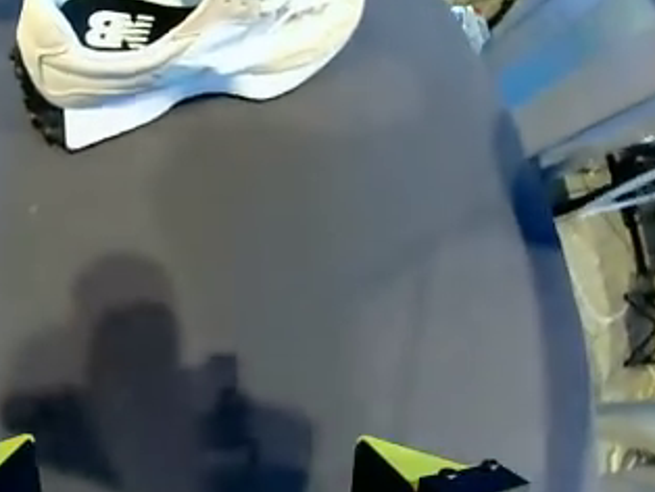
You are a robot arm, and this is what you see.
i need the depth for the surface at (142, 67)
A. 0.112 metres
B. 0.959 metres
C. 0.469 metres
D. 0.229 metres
D.

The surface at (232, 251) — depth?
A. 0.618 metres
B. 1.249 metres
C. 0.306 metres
C.

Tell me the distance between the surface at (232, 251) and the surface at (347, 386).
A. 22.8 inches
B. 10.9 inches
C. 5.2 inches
C.

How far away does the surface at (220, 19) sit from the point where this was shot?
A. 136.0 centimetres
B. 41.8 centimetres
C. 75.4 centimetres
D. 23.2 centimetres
D.

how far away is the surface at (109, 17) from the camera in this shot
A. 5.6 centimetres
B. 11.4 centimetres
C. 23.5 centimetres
C.

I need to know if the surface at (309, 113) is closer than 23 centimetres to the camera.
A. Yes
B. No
B.

